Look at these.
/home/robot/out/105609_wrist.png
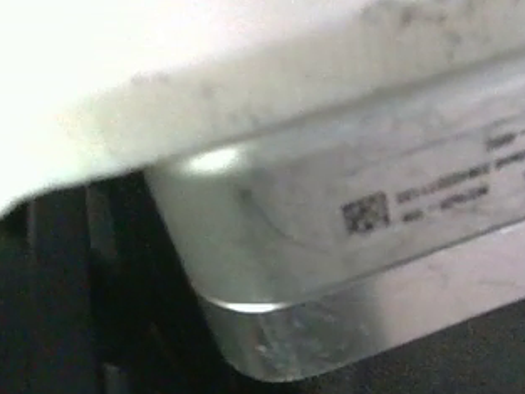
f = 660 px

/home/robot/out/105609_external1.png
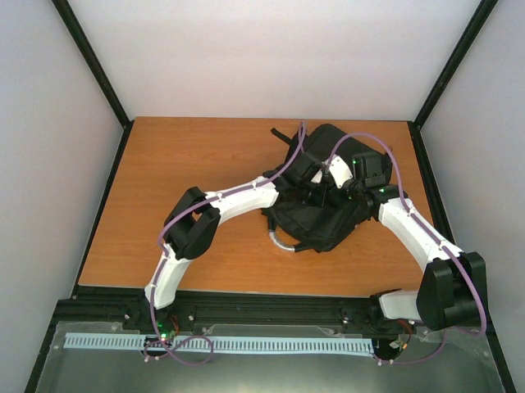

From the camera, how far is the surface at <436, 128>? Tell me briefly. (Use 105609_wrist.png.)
0.050 m or so.
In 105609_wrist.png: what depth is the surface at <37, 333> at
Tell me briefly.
That's 0.069 m.
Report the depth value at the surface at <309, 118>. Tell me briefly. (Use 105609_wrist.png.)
I'd say 0.048 m.
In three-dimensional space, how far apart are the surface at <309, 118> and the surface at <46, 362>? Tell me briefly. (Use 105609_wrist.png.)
About 0.039 m.
